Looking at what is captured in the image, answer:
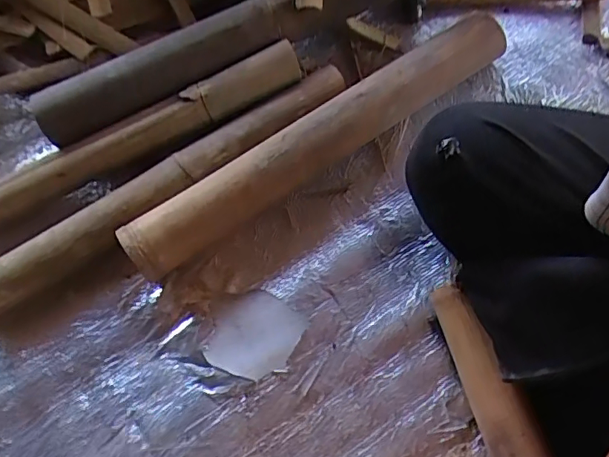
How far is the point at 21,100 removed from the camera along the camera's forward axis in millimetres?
706

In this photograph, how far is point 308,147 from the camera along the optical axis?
1.989 ft

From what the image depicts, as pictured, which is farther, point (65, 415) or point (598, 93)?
point (598, 93)

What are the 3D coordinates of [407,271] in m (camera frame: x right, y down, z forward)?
(0.122, 0.051, 0.629)

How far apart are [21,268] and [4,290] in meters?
0.03

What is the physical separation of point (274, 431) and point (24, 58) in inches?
22.46

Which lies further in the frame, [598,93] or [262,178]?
[598,93]

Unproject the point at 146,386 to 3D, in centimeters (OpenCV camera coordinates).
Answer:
(-17.8, 17.8, 59.3)

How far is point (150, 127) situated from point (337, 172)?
228 mm

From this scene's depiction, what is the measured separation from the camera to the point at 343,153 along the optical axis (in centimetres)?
64.5

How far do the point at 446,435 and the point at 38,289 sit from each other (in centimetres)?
48.3

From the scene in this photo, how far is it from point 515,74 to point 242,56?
1.174 ft

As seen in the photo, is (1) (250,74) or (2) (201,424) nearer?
(2) (201,424)

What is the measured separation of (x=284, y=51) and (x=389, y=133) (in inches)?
6.62

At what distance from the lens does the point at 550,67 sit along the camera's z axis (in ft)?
2.29

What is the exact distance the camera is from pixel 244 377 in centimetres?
58.2

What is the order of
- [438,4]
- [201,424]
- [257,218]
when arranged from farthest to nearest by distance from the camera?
[438,4]
[257,218]
[201,424]

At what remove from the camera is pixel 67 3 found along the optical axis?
0.68m

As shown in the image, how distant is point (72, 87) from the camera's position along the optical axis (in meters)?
0.63

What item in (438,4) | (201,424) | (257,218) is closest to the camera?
(201,424)

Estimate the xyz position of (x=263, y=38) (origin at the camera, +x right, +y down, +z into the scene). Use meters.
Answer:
(-0.050, -0.231, 0.644)

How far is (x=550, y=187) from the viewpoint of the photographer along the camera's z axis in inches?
18.64

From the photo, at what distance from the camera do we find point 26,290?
0.59 metres
